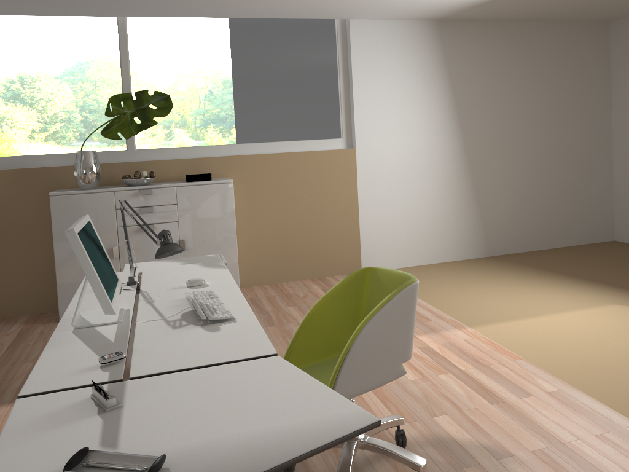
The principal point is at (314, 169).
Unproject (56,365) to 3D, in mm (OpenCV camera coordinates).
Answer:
(-877, 670, 1840)

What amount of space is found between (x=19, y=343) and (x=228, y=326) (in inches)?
110

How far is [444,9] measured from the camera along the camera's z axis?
17.5 feet

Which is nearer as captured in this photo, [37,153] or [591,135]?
[37,153]

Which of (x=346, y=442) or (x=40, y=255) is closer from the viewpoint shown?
(x=346, y=442)

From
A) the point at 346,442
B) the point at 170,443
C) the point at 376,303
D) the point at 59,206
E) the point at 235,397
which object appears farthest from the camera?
the point at 59,206

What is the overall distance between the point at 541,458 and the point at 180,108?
4097 mm

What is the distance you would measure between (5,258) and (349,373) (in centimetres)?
391

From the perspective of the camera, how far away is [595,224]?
6.50 m

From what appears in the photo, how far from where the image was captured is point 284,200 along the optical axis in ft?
17.8

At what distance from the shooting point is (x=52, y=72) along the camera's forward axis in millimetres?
4883

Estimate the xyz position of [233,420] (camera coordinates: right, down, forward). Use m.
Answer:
(-0.21, 0.66, 1.42)

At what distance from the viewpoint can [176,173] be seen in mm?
5109

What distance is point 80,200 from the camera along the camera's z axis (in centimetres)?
453

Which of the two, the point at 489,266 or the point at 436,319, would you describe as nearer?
the point at 436,319

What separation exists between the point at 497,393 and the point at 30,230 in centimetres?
402

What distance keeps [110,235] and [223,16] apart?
7.39ft

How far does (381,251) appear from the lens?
5.73 m

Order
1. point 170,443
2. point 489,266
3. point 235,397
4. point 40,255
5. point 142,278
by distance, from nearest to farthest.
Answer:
point 170,443
point 235,397
point 142,278
point 40,255
point 489,266

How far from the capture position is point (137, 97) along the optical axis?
4821 mm

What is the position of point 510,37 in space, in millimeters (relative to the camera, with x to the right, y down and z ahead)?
(2205, -1475, 6075)

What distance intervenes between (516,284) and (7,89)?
4.89 m

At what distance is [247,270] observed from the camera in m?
5.34
